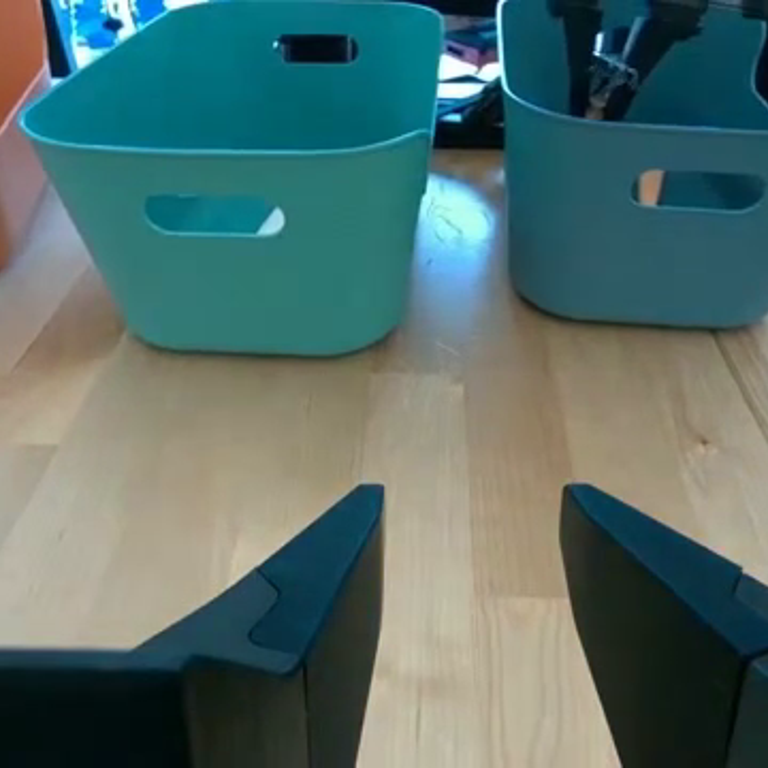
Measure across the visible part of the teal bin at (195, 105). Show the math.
True size ≈ 16.0 cm
Opposite edges: (52, 179), (425, 179)
Size in the image = 425 - 52 = 373 px
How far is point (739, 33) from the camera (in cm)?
49.1
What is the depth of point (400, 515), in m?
0.292
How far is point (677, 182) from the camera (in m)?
0.348
